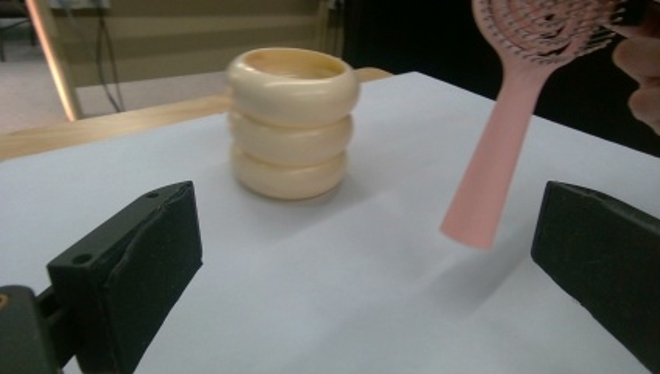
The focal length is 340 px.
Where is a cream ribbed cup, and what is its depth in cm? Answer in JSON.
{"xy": [294, 86], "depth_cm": 22.7}
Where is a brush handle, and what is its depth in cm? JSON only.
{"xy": [470, 222], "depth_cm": 19.5}
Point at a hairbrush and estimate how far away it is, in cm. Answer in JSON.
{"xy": [542, 33], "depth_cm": 17.5}
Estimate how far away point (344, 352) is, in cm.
18.4
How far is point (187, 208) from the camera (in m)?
0.085
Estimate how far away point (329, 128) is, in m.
0.252
